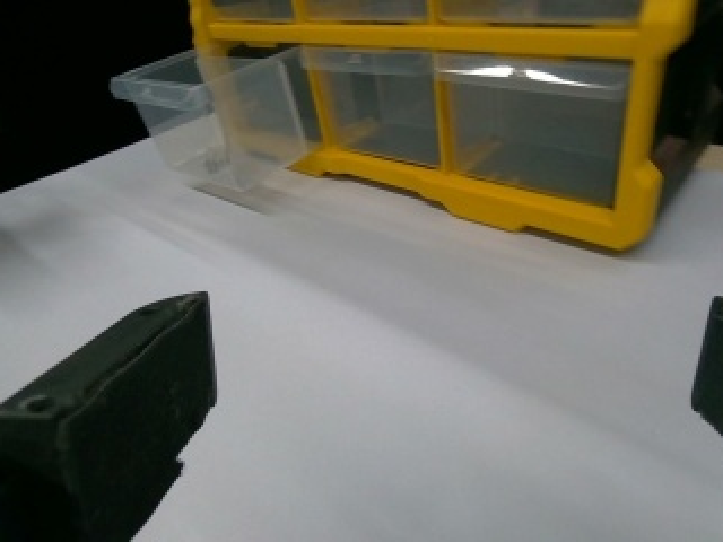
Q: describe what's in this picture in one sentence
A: a yellow and black organizer with clear plastic drawers sits on a white surface, with one drawer pulled out and two dark gripper fingers in the foreground.
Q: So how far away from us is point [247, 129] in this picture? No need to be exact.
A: Around 36 cm.
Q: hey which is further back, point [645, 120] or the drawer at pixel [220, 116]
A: The drawer at pixel [220, 116].
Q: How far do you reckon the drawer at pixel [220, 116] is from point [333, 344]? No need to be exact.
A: Around 18 cm.
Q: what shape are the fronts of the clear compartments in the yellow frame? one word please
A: rectangular
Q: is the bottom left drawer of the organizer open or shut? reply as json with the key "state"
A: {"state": "open"}
